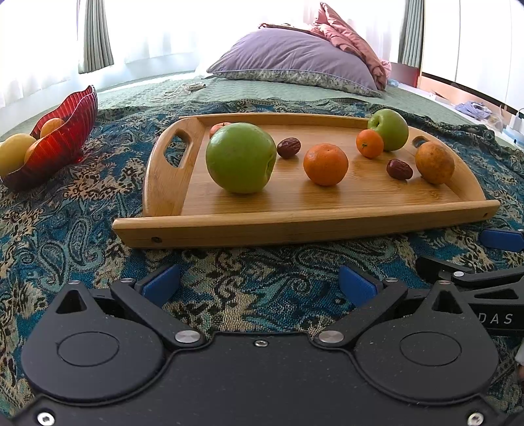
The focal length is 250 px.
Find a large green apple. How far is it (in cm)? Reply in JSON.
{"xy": [241, 157], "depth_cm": 17.9}
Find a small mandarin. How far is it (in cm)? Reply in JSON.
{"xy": [369, 143], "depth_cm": 26.0}
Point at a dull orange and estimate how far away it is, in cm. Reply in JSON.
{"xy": [435, 163], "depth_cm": 21.3}
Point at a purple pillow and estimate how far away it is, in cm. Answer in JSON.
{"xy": [295, 62], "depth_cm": 78.8}
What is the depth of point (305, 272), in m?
0.15
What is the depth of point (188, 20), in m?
1.17
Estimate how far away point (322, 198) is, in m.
0.21
